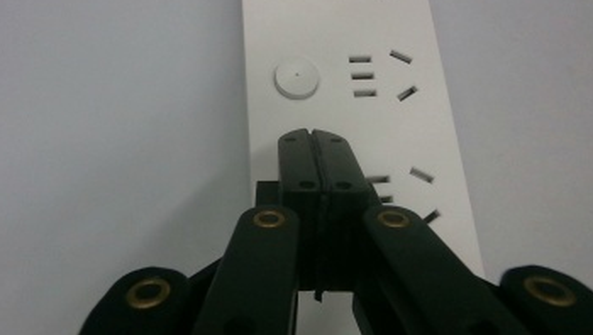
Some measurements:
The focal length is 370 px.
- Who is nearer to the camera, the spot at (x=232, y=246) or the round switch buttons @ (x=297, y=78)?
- The spot at (x=232, y=246), it seems.
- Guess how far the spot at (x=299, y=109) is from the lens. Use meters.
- Its depth is about 0.120 m.
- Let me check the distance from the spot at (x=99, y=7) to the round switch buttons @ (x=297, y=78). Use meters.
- Roughly 0.104 m in a straight line.
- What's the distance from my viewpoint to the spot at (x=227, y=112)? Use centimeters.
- I'd say 15.0 cm.
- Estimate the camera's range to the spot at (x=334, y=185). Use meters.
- It's roughly 0.081 m from the lens.
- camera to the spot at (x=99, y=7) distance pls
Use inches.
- Around 6.3 in.
